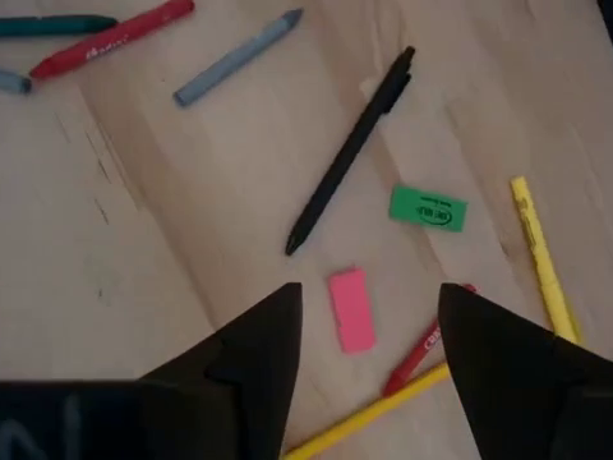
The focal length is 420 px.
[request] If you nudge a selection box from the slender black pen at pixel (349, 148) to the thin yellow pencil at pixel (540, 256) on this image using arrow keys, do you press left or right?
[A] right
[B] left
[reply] A
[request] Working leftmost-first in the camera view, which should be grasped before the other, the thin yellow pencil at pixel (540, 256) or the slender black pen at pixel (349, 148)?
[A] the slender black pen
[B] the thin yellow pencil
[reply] A
